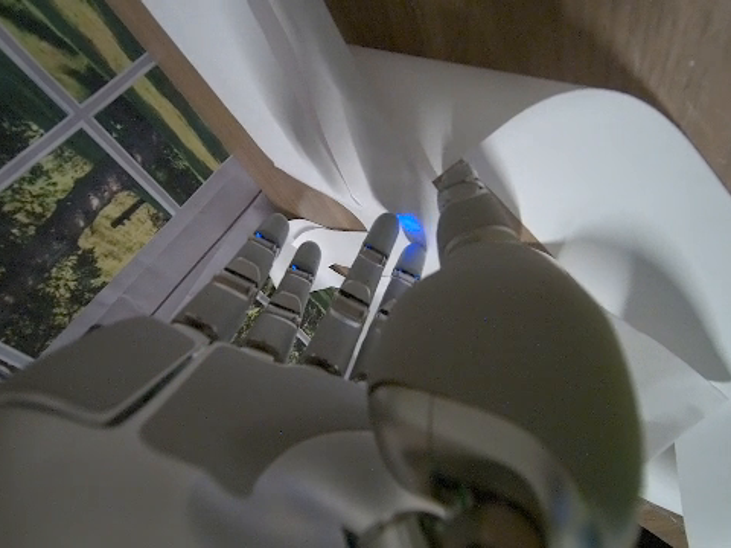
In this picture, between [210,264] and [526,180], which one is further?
[210,264]

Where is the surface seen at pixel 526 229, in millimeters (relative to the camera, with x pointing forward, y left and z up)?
(181, -85, 22)

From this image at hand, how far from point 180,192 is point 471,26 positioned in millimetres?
378

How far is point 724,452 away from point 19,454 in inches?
11.46

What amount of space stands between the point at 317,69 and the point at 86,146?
311mm

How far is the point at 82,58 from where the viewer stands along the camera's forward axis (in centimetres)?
31.6

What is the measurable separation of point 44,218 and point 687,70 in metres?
0.457

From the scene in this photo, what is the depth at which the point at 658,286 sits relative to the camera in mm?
156

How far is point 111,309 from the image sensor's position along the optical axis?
37.6cm

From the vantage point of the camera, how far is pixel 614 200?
0.136m

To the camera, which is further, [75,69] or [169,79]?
[169,79]

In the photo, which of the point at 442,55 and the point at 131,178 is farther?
the point at 131,178

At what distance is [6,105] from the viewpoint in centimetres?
29.0

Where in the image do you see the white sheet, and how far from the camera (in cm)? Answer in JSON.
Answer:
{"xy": [600, 197], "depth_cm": 13.9}

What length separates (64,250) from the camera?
33.9 centimetres

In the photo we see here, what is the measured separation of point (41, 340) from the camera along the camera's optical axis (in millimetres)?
340

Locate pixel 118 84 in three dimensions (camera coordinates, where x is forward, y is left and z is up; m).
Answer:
(0.338, 0.244, 0.172)

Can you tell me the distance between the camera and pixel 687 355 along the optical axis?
178mm
